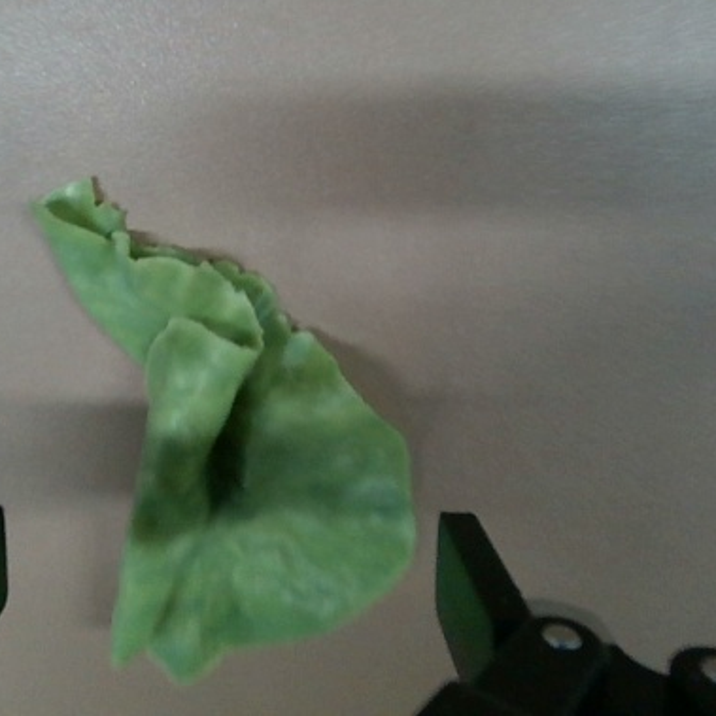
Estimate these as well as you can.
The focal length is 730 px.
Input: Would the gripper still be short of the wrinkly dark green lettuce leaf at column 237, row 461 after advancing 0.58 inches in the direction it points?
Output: yes
